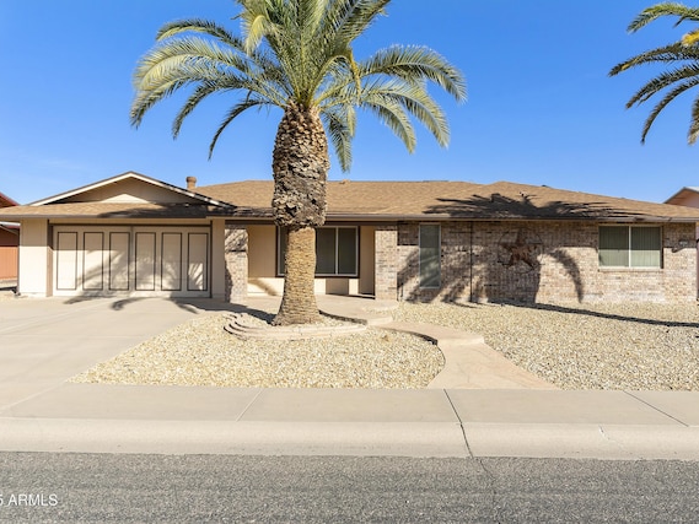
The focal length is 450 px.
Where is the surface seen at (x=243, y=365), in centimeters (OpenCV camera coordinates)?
(-168, 165, 721)

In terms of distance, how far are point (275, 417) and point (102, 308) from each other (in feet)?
34.5

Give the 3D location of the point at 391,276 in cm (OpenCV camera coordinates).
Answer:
(141, 49, 1493)

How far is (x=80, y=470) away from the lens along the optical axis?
156 inches

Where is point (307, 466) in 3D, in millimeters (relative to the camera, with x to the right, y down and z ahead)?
(-368, 1825, 3997)

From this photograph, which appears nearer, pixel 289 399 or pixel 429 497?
pixel 429 497

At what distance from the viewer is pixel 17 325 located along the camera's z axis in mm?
10567

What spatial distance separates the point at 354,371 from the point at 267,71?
7.00m

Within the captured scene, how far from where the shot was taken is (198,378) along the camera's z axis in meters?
6.51

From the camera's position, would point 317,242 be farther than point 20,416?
Yes

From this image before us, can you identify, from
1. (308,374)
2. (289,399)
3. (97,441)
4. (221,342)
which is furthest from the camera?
(221,342)

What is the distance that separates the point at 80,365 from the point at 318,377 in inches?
155

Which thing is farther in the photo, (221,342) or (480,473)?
(221,342)

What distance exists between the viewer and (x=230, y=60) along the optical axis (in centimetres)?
992

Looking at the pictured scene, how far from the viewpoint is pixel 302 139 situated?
9.56m

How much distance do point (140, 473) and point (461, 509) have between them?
8.83 ft

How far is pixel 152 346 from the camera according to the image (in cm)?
845

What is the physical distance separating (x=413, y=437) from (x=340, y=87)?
26.7 feet

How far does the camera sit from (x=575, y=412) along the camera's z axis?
4993 mm

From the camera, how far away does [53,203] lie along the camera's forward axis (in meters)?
16.8

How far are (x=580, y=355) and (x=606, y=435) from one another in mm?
3597

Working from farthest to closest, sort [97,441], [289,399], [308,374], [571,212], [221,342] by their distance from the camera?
[571,212] → [221,342] → [308,374] → [289,399] → [97,441]

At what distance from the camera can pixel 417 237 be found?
49.7 feet
